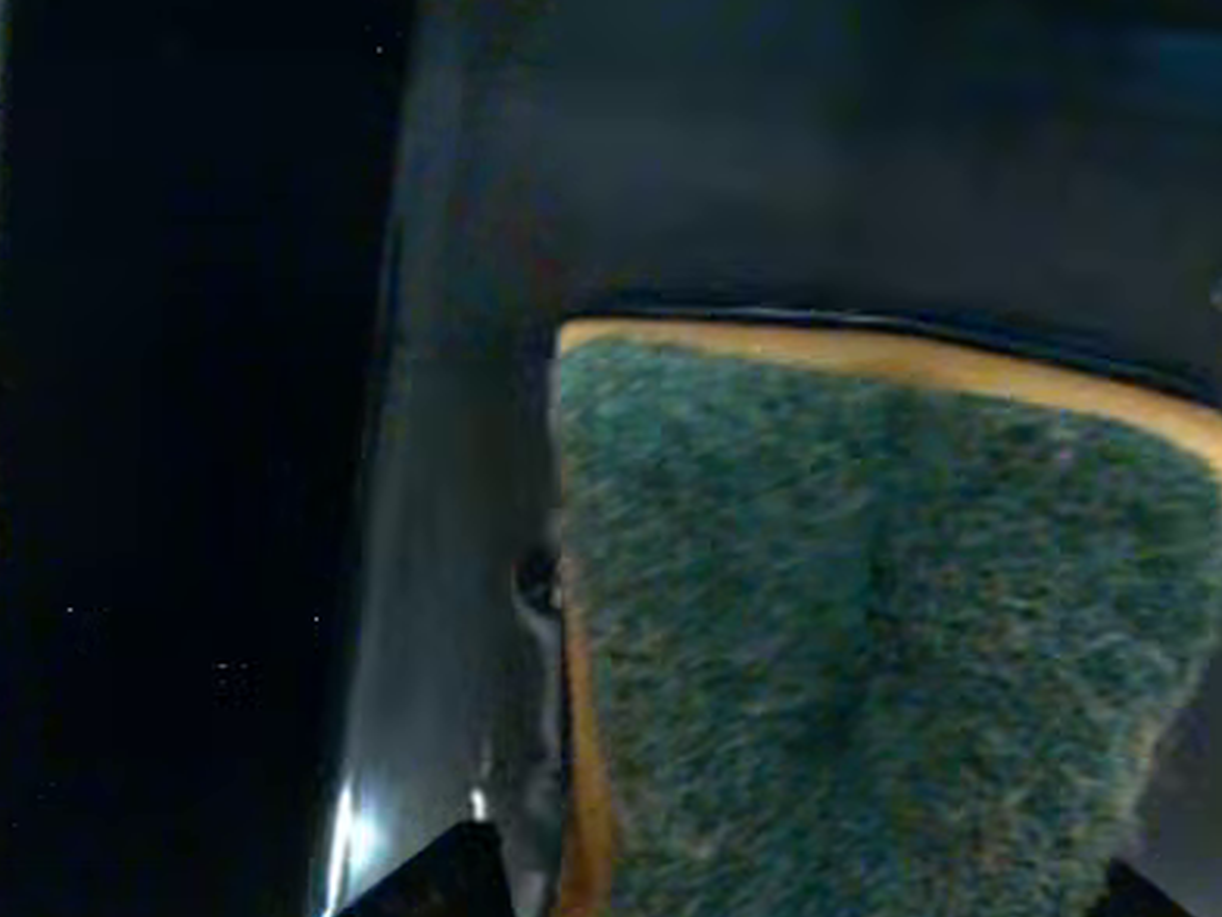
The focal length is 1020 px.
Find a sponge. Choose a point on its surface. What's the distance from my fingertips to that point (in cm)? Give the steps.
Where the fingertips would meet: pixel (753, 882), depth ~ 9.5 cm
Sponge: pixel (902, 522), depth ~ 7.8 cm
Ahead = object depth - fingertip depth = 7.8 - 9.5 = -1.7 cm
Right of the fingertips ~ 1.2 cm
Down from the fingertips ~ -3.4 cm
Straight-line distance = sqrt(ahead**2 + right**2 + down**2) = sqrt((-1.7)**2 + 1.2**2 + (-3.4)**2) = 4.0 cm
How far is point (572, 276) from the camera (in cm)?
9.9
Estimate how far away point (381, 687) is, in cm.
10.5
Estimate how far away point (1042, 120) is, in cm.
9.6
